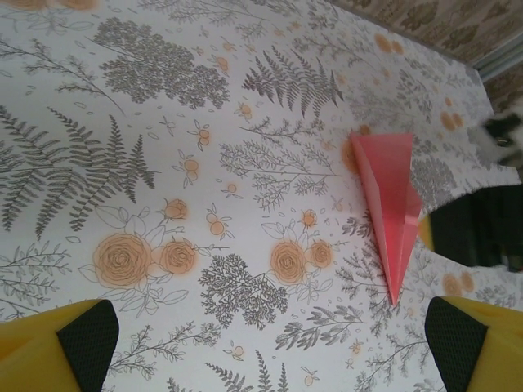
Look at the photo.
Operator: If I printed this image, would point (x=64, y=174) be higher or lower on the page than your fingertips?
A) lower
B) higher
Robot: B) higher
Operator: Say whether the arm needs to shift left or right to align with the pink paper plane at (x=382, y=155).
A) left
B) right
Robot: B) right
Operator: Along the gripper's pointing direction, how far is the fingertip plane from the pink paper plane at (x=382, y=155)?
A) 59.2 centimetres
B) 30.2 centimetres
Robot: B) 30.2 centimetres
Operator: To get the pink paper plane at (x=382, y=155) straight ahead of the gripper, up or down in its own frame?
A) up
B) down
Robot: B) down
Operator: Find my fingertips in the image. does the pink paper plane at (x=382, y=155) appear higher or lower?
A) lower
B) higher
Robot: B) higher
